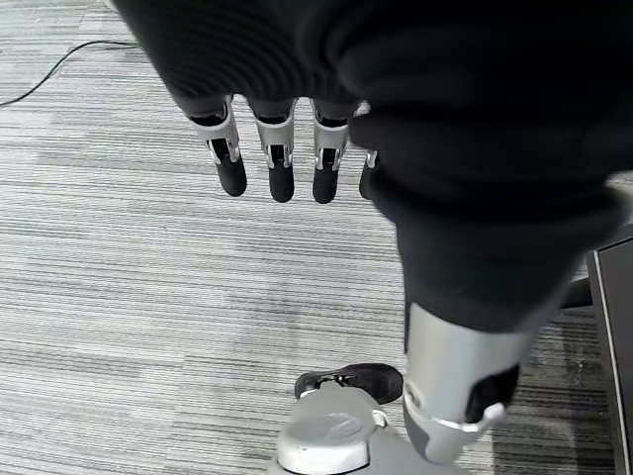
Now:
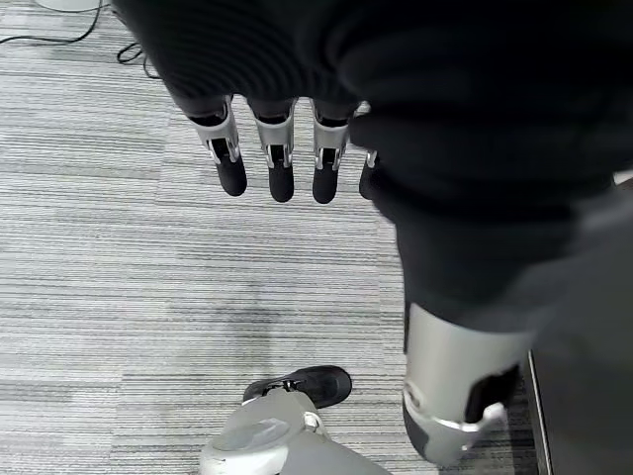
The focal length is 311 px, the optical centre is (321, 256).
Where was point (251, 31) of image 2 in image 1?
on the gripper
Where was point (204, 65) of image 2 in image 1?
on the gripper
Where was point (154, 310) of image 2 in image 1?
[214, 297]
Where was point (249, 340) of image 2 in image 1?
[300, 332]
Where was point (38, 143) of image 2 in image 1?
[113, 141]
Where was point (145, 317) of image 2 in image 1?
[206, 303]
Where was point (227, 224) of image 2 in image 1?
[282, 218]
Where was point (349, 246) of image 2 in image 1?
hidden
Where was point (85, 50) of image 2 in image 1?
hidden
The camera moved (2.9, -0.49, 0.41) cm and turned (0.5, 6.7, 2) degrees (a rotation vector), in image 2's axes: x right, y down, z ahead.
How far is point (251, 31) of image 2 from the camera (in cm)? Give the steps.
Match in image 1: it moves with the camera, so can't triangulate
Depth by eye ~ 6.3 cm
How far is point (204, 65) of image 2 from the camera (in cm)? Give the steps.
Match in image 1: it moves with the camera, so can't triangulate
Depth by eye ~ 7.5 cm
